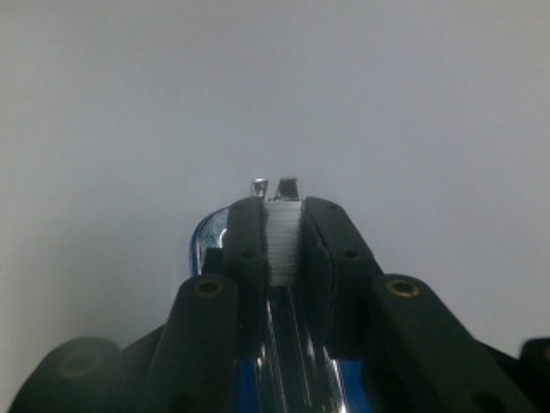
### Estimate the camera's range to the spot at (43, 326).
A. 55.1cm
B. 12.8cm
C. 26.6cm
B

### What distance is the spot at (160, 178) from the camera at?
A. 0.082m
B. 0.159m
B

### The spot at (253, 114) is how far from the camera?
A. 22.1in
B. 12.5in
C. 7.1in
C

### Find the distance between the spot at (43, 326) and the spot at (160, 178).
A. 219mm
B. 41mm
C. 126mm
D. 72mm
D

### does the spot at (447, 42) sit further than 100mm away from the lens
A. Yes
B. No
A

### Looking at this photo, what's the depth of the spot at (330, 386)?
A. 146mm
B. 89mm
B

